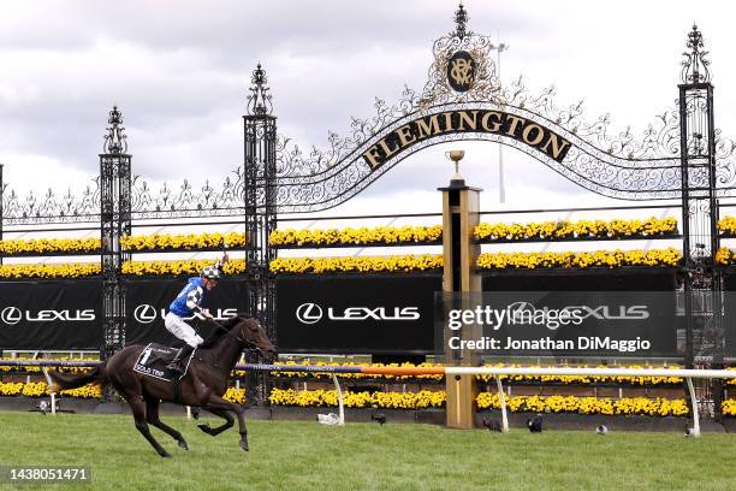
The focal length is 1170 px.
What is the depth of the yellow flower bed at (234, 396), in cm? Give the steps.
Edge pixels: (223, 395), (245, 395)
Physical size ≈ 36.6 cm
Apparent size = 245 - 223 = 22 px
Distance from the camera = focal length · physical size / apparent size = 1170 · 36.6 / 22 = 1946.5 cm
